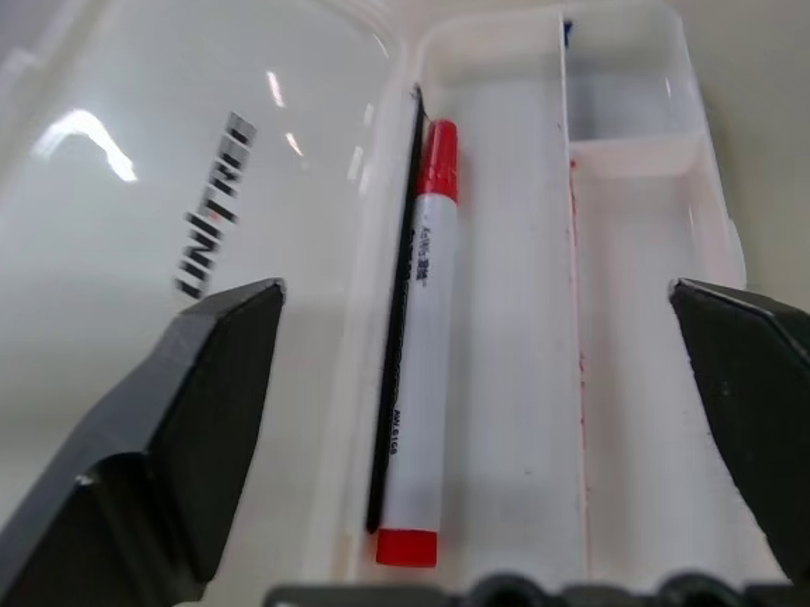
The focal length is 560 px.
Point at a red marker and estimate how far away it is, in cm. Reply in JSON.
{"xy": [410, 523], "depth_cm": 12.3}
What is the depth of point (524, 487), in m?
0.131
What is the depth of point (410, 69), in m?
0.201
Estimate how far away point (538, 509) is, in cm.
12.8
